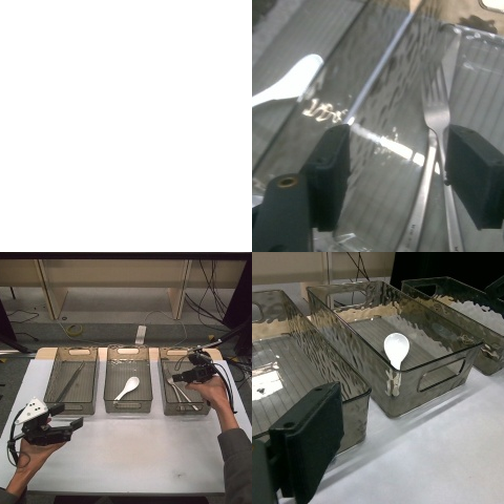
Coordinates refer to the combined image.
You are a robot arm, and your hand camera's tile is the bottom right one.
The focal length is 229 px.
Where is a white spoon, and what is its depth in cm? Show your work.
Position in the image: (396, 349)
Edge pixels: (384, 351), (408, 351)
Apparent span = 408 - 384 = 24 px
Actual span ≈ 3.8 cm
Depth = focal length × actual span / apparent span = 229 × 3.8 / 24 = 36.3 cm
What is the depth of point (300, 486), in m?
0.07
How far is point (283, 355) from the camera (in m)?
0.34
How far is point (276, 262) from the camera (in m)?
1.26
